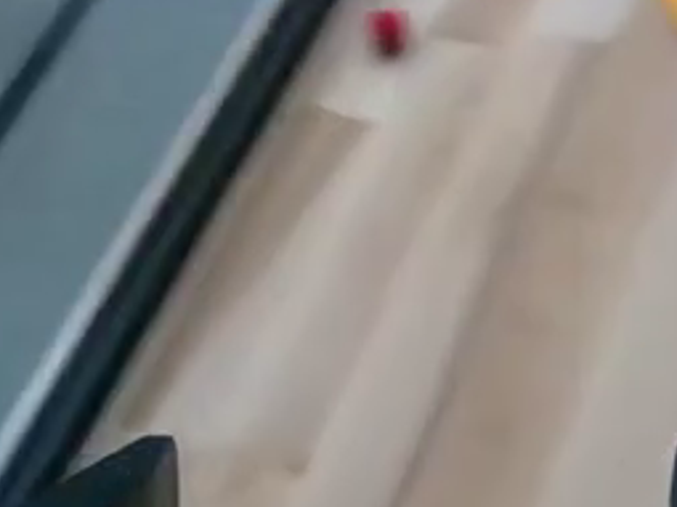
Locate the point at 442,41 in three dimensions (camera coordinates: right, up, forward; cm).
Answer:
(5.0, 10.1, 42.0)

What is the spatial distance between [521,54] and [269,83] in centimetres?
11.9

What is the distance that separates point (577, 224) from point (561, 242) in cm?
1.1

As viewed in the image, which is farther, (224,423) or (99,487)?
(224,423)

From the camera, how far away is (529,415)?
1.065 feet

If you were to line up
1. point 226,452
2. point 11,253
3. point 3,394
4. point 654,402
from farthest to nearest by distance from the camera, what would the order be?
point 11,253, point 3,394, point 226,452, point 654,402

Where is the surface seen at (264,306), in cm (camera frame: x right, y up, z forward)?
(-3.3, -2.4, 37.8)

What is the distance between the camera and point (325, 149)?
1.342 feet

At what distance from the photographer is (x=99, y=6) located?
180.0 centimetres

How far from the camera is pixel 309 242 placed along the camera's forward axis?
38.8 cm

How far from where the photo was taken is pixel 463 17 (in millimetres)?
424

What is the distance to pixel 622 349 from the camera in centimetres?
32.7

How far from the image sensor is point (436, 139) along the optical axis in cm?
39.5

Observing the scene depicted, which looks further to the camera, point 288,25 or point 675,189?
point 288,25

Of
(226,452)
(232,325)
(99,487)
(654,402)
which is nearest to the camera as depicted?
(99,487)

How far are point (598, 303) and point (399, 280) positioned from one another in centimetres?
8.3

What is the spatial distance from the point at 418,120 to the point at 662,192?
0.372 feet

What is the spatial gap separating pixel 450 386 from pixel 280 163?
140mm

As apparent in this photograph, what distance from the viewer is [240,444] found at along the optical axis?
0.351m

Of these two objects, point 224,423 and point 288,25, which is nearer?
point 224,423

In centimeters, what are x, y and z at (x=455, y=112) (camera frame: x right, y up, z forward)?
(5.3, 6.4, 39.9)

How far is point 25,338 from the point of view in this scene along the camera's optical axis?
1461mm

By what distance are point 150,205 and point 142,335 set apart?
0.204 ft
